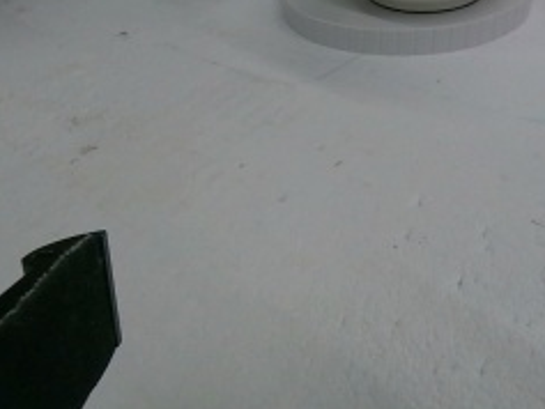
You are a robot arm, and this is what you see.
> Estimate the distance between the camera and the spot at column 100, row 143. Measure in cm. Answer in JSON.
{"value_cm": 26.0}
> Less than 10 cm between the lens and the spot at column 125, row 237? Answer in JSON.
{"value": false}
> Of the spot at column 461, row 182 and the spot at column 387, row 120, which is a longer way from the camera? Answer in JSON.
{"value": "spot at column 387, row 120"}
